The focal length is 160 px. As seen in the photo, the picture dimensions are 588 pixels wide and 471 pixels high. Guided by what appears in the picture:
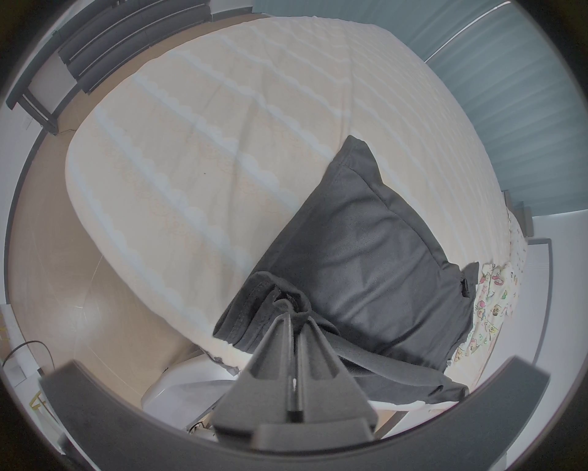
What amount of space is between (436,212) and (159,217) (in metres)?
0.411

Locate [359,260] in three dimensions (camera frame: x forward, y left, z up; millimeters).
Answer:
(172, -75, -28)

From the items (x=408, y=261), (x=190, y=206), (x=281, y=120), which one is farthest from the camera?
(x=408, y=261)

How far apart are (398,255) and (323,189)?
136mm

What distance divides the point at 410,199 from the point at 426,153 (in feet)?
0.458

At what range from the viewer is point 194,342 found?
0.460 ft

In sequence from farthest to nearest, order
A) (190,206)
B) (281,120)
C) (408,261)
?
(408,261) → (281,120) → (190,206)

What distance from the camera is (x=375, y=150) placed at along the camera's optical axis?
0.650ft

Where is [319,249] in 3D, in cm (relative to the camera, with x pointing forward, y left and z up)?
(16.1, -2.6, -1.4)

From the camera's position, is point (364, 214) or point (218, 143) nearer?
point (218, 143)

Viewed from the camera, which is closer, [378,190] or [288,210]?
[288,210]

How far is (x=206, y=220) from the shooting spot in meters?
0.140

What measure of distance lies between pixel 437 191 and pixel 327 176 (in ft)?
0.846

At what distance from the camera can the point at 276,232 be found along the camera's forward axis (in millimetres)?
157

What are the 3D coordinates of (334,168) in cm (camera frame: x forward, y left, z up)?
(16.7, -4.6, 7.4)

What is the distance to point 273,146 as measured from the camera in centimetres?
16.2

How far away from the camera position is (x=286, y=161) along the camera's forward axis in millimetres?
164

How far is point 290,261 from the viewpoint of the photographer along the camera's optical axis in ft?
0.505

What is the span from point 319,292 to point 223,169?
0.523 feet

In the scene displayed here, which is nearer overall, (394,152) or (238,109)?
(238,109)

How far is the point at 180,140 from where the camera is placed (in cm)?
13.5

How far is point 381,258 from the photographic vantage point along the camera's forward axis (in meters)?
0.181

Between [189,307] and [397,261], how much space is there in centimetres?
25.2
